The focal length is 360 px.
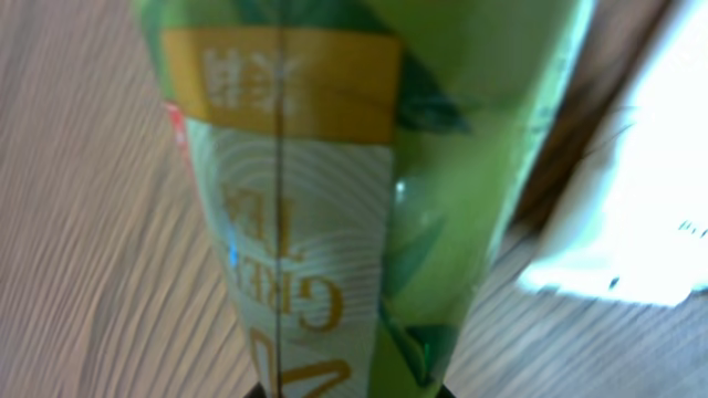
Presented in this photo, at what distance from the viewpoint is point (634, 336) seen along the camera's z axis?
0.493 feet

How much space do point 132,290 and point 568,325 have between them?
0.733 ft

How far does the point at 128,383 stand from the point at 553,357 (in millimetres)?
245

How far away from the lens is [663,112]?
0.119 metres

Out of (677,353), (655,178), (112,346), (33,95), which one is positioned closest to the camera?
(655,178)

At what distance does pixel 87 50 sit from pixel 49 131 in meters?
0.050

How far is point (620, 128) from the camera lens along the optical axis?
124mm

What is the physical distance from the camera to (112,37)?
0.529 ft

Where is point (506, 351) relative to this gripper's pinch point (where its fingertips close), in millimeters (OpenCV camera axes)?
(72, 36, 69)

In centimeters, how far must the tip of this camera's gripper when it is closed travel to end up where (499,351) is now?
10.5

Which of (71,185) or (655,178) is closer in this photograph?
(655,178)

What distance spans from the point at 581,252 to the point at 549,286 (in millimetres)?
24

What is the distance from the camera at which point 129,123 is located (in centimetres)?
17.2

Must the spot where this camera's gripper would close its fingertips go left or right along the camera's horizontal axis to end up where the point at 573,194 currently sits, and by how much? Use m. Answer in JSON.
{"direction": "right", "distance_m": 0.084}

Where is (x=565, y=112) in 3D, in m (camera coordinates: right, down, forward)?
(0.079, -0.031, 0.130)

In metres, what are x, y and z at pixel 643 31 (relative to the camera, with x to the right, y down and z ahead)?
(0.098, -0.056, 0.120)

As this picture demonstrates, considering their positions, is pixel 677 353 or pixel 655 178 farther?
pixel 677 353

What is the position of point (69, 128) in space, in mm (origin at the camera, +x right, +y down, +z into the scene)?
(-142, -35, 179)

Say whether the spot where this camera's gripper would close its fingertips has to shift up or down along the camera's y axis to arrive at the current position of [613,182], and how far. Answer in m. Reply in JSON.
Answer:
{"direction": "up", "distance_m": 0.040}

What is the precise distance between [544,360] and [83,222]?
0.803 feet

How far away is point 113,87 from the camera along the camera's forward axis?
6.62 inches

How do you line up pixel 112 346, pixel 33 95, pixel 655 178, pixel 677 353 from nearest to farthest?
pixel 655 178 < pixel 677 353 < pixel 33 95 < pixel 112 346

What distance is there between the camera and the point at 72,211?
0.639 ft

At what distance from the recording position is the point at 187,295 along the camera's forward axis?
19.5 cm

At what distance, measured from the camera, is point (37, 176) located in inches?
7.56

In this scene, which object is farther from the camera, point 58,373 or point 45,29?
point 58,373

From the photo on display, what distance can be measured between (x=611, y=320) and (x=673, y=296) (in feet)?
0.077
